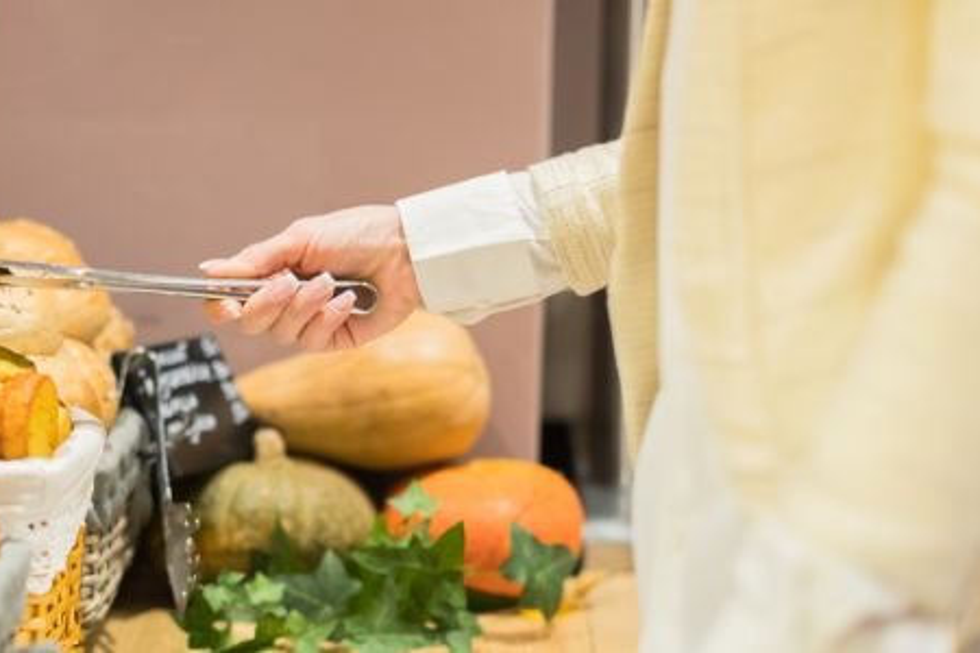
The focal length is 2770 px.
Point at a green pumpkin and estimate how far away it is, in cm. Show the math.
Pixel: (279, 501)
Edge pixels: (201, 519), (366, 495)
Size in the image = √((366 - 201)² + (519 - 495)²) = 167 px
Actual size ≈ 10.9 cm
Distance = focal length · actual size / size in the image = 2770 · 10.9 / 167 = 180.8 cm
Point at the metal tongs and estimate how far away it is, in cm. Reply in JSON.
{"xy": [155, 284], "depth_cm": 144.1}
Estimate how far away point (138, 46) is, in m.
1.932
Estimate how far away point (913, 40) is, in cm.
104.0
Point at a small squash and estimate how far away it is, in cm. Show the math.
Pixel: (380, 397)
Edge pixels: (253, 410), (488, 388)
Size in the image = √((488 - 253)² + (410 - 388)²) = 236 px
Actual size ≈ 16.1 cm
Distance = focal length · actual size / size in the image = 2770 · 16.1 / 236 = 189.0 cm
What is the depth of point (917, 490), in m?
1.021
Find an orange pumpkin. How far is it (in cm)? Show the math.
Pixel: (497, 514)
Edge pixels: (386, 514), (582, 514)
Size in the image = 582 - 386 = 196 px
Actual size ≈ 13.2 cm
Distance = focal length · actual size / size in the image = 2770 · 13.2 / 196 = 186.6 cm
